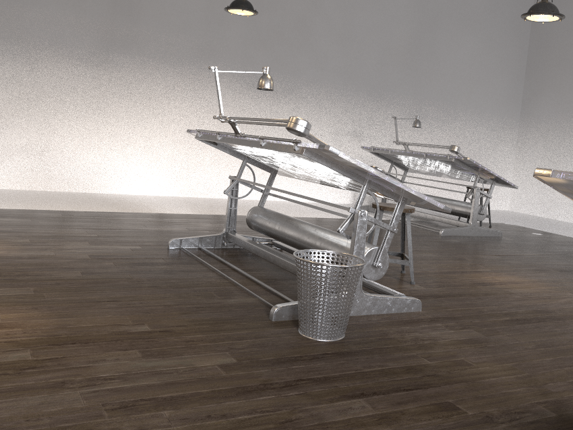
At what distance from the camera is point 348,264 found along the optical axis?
3038mm

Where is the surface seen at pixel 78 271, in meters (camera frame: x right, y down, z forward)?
(-1.25, 0.34, 3.63)

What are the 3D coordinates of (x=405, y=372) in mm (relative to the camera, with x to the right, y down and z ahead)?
(499, 655, 2559)

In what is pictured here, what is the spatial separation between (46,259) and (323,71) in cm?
585

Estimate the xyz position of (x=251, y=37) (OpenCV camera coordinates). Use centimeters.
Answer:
(-48, -245, 811)

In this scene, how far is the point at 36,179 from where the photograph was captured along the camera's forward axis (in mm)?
7115

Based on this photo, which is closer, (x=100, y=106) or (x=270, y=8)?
(x=100, y=106)

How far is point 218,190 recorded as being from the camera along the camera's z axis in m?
8.25

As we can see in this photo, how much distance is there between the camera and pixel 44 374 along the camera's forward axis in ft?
7.16

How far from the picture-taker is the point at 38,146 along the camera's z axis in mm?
7060

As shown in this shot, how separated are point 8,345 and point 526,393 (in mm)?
2075

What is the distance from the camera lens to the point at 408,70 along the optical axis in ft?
31.1

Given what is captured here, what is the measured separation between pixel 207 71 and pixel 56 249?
4.34 metres

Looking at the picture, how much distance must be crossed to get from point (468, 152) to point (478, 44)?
187 cm

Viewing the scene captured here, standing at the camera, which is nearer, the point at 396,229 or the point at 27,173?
the point at 396,229

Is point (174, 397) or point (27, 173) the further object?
point (27, 173)

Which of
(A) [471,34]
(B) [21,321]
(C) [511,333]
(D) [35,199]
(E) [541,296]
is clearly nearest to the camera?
(B) [21,321]

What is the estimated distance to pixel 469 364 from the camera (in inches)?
108

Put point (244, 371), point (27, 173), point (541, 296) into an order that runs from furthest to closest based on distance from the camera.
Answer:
1. point (27, 173)
2. point (541, 296)
3. point (244, 371)

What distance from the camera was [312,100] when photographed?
28.6 feet

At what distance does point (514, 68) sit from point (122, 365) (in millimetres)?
10063

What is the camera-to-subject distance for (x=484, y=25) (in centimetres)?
1011

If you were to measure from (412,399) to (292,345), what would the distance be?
25.0 inches
